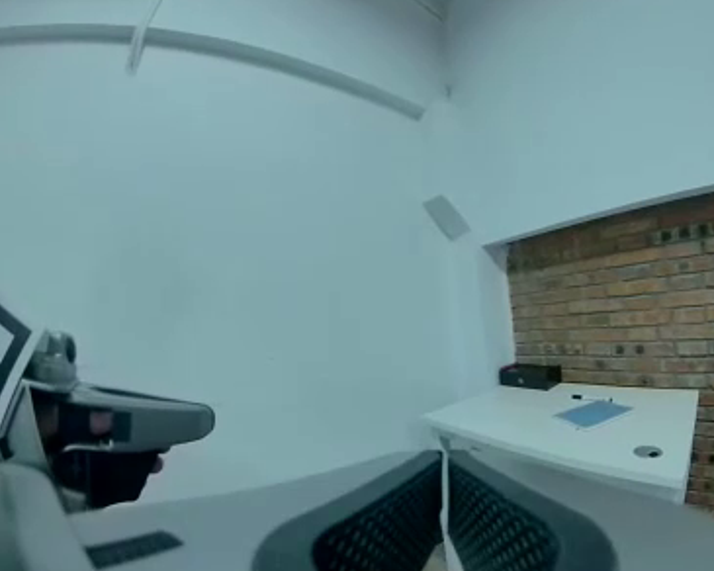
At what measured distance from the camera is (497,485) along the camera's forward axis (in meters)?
0.067

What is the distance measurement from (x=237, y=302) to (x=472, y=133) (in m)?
1.268

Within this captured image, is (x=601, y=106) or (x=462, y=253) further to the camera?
(x=462, y=253)

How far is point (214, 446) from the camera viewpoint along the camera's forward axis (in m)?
0.840

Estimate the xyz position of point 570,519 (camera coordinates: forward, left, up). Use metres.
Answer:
(0.044, -0.046, -0.056)

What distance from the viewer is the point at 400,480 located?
80 mm

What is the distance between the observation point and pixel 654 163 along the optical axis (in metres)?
0.589

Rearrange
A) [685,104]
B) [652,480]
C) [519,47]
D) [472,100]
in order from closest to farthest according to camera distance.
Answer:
1. [652,480]
2. [685,104]
3. [519,47]
4. [472,100]

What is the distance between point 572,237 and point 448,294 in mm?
613

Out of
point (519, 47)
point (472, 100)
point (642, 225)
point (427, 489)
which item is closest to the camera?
point (427, 489)

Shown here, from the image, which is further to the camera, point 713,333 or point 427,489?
point 713,333

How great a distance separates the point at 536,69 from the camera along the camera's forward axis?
3.161ft

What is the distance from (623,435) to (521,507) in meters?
0.782

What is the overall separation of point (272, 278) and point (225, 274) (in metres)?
0.148

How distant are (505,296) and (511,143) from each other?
2.328 feet

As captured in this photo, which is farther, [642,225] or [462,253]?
[462,253]

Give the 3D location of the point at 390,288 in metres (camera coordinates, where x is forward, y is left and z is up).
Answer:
(1.199, -0.132, -0.011)

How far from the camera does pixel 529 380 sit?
102.3 centimetres

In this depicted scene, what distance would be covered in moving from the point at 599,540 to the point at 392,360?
1140 millimetres

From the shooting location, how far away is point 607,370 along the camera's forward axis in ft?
2.717

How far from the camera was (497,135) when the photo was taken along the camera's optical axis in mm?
1164

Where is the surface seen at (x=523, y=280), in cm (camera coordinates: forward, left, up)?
(121.8, -76.2, 3.3)

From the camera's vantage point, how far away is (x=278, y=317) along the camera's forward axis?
0.999 meters
